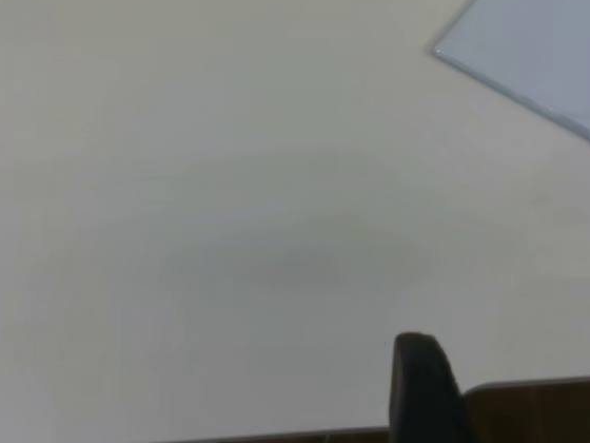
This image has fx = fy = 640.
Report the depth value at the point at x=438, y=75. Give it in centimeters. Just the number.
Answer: 57.5
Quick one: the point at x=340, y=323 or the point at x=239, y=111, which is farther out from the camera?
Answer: point at x=239, y=111
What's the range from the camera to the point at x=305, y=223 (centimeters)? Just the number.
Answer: 51.7
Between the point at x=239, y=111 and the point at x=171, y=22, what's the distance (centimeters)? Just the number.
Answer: 12.3
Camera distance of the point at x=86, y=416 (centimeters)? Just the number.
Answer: 45.5
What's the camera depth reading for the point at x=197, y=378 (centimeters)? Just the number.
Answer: 46.5
